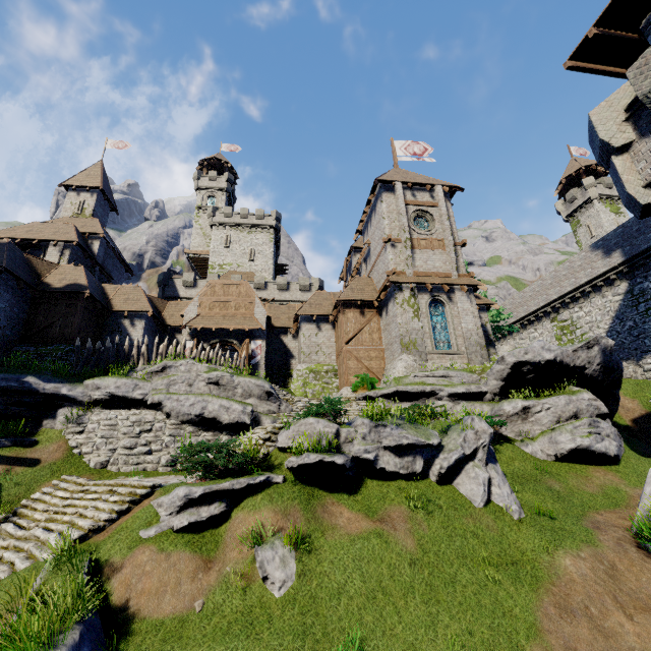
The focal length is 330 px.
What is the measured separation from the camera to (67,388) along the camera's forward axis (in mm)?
14773

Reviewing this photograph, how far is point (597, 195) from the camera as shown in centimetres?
4891

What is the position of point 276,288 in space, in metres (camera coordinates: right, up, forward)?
(-6.67, 5.02, 44.00)

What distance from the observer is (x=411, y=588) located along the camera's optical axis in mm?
7680

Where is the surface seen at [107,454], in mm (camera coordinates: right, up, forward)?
(-9379, -5531, 13992)

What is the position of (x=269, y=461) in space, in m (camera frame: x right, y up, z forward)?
(-1.91, -4.60, 11.02)

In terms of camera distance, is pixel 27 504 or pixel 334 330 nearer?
pixel 27 504

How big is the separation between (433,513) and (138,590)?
308 inches

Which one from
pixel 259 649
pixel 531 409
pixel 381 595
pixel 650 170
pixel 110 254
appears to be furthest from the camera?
pixel 110 254

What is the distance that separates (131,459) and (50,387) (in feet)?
15.9

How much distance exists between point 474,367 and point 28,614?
21.2 meters

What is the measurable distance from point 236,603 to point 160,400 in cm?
1033

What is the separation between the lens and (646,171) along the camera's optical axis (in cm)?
973

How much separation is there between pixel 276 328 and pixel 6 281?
58.9ft

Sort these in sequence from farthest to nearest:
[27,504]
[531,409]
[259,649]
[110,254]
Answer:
1. [110,254]
2. [531,409]
3. [27,504]
4. [259,649]

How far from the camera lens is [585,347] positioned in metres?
16.2

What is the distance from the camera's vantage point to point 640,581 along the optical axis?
26.3ft

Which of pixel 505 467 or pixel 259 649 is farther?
pixel 505 467

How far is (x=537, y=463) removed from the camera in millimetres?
13461

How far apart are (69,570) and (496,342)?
38.5 m

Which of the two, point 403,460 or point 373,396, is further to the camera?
point 373,396

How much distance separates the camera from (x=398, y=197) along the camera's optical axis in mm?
25000

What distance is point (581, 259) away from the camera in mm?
26016
